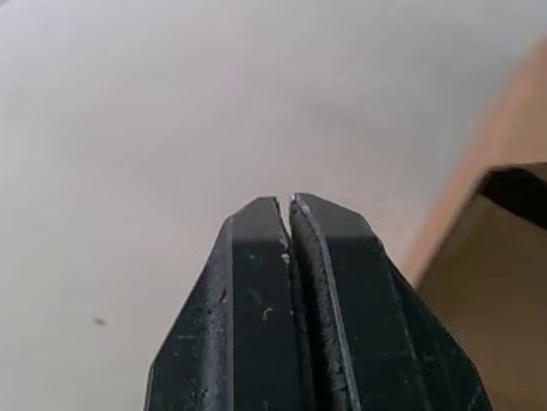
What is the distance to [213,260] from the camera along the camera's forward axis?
7.7cm

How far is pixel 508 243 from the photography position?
0.140 m

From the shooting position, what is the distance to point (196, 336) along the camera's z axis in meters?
0.067

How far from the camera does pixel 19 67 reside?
23.6cm

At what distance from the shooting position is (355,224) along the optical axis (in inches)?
3.20

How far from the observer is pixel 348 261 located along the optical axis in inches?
2.90

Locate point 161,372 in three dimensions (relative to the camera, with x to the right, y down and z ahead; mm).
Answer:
(-11, 16, 64)

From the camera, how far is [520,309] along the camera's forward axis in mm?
130

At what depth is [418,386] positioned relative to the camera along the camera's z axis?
63 millimetres

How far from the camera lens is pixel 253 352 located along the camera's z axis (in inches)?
2.46

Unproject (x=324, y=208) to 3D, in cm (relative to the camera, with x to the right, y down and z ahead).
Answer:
(0.6, 0.0, 8.6)
